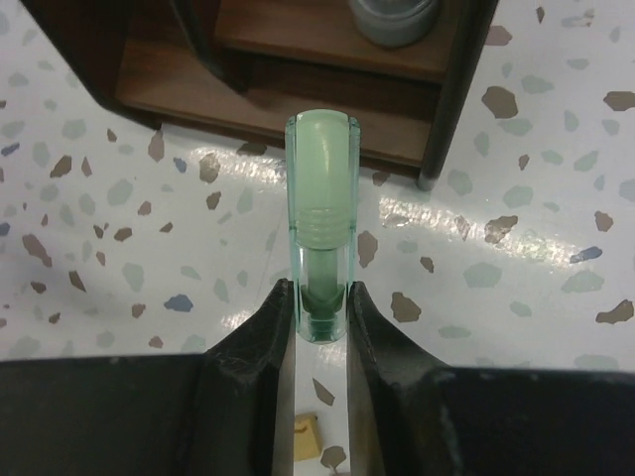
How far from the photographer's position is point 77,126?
0.874ft

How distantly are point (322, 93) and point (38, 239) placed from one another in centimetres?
22.7

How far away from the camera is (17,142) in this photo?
27.5 centimetres

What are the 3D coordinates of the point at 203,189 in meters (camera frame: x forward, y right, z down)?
(0.248, -0.077, -0.034)

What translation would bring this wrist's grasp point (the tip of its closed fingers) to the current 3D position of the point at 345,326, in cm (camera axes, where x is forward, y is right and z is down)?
(0.1, 0.9, 1.4)

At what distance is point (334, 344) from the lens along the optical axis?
0.229 meters

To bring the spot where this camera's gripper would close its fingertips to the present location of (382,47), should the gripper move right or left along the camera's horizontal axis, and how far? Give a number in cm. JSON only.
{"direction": "right", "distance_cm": 2.2}

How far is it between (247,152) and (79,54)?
97 mm

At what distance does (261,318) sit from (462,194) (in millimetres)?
156

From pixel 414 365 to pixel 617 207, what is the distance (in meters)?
0.195

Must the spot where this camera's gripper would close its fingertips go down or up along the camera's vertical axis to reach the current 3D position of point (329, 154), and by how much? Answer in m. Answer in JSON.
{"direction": "up", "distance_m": 0.049}

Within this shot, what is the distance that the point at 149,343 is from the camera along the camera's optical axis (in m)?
0.252

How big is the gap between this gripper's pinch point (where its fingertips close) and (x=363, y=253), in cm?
8.3

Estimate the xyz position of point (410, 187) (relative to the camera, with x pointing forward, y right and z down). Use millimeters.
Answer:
(224, 49, -32)

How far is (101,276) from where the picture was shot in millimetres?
260

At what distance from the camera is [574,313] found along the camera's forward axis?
207mm

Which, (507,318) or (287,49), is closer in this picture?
(287,49)

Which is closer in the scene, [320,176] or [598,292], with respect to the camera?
[320,176]

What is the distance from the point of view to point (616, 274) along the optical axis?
203 millimetres

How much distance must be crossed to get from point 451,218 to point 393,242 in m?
0.035

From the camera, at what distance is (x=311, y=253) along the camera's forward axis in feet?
0.463

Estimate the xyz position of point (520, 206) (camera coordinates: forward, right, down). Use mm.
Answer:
(213, 107, -20)

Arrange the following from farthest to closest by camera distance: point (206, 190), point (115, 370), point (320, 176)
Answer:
1. point (206, 190)
2. point (320, 176)
3. point (115, 370)

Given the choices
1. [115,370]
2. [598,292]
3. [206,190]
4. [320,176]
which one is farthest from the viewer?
[206,190]

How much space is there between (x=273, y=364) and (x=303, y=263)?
2.52 inches

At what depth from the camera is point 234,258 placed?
24.3 centimetres

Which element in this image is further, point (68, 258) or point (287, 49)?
point (68, 258)
